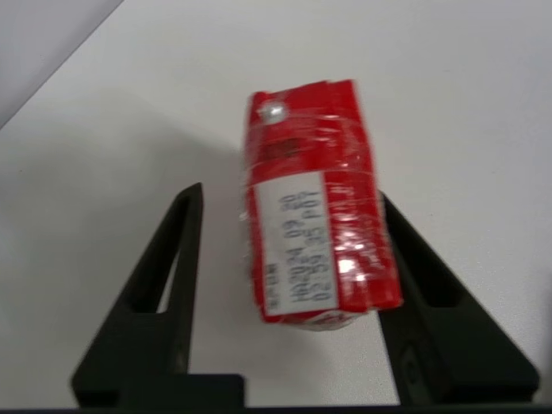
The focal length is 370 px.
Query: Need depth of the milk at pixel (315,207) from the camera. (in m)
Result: 0.084 metres
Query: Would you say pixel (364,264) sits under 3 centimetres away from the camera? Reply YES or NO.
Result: NO
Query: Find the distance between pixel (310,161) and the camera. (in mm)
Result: 87 millimetres
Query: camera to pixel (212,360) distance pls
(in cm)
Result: 14.9 centimetres
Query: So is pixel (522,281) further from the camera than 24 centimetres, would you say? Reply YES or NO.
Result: NO
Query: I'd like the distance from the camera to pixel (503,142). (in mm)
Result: 175 millimetres
